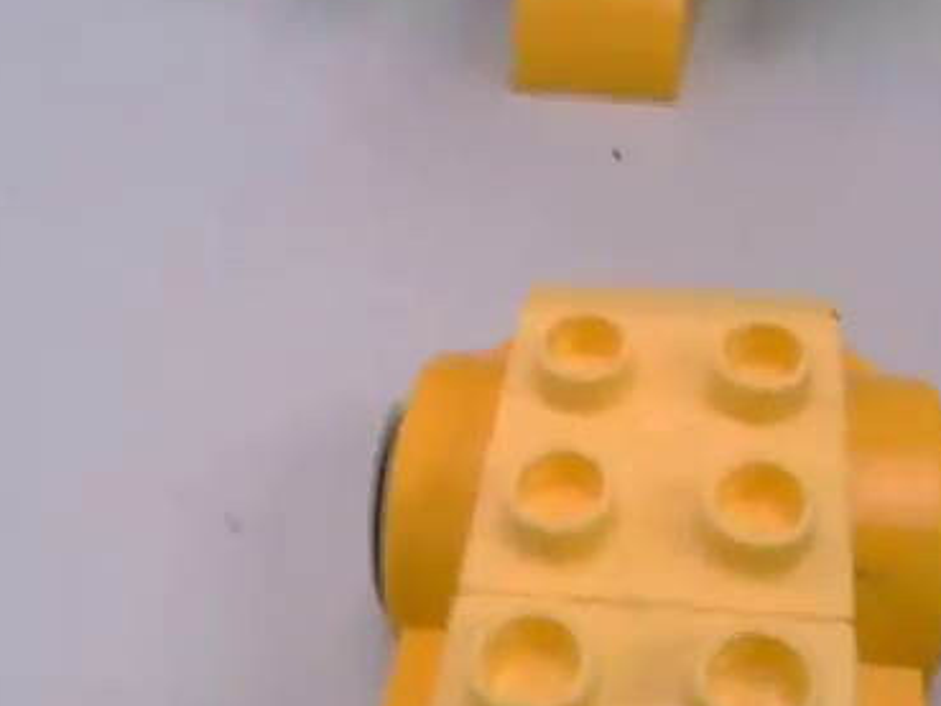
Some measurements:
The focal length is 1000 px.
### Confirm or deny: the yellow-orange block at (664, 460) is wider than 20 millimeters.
yes

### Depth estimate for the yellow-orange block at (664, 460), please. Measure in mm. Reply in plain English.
The yellow-orange block at (664, 460) appears at a camera distance of 89 millimeters.

